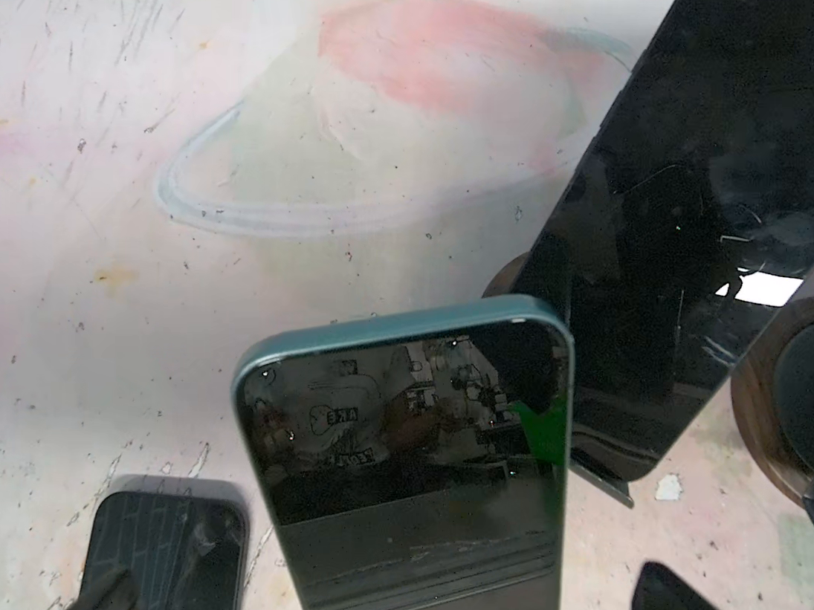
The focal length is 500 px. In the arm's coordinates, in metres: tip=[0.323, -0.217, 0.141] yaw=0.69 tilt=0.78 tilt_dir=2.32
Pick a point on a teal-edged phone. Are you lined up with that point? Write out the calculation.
Teal-edged phone: pixel (404, 419)
Going straight down, the gripper lands at: (384, 560)
Offset right in the picture: about 0.005 m
Offset up in the picture: about 0.030 m
Picture right, in the arm's axes = (cos(yaw), sin(yaw)) = (cos(0.69), sin(0.69)) = (0.771, 0.637)
Picture up, in the arm's axes = (-sin(yaw), cos(yaw)) = (-0.637, 0.771)
Move = offset right * picture right + offset up * picture up = 0.005 * (0.771, 0.637) + 0.030 * (-0.637, 0.771) = (-0.015, 0.026) m
New position = tip + move = (0.323, -0.217) + (-0.015, 0.026) = (0.308, -0.191) m
Length of the move = sqrt((-0.015)^2 + 0.026^2) = 0.030 m
Lined up (within 0.02 m)? 0.030 >= 0.02, so no
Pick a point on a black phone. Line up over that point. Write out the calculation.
Black phone: pixel (790, 82)
Going straight down, the gripper lands at: (384, 560)
Offset right in the picture: about 0.113 m
Offset up in the picture: about 0.114 m
Picture right, in the arm's axes = (cos(yaw), sin(yaw)) = (cos(0.69), sin(0.69)) = (0.771, 0.637)
Picture up, in the arm's axes = (-sin(yaw), cos(yaw)) = (-0.637, 0.771)
Move = offset right * picture right + offset up * picture up = 0.113 * (0.771, 0.637) + 0.114 * (-0.637, 0.771) = (0.015, 0.160) m
New position = tip + move = (0.323, -0.217) + (0.015, 0.160) = (0.338, -0.057) m
Length of the move = sqrt(0.015^2 + 0.160^2) = 0.161 m
Already lined up (within 0.02 m)? 0.161 >= 0.02, so no
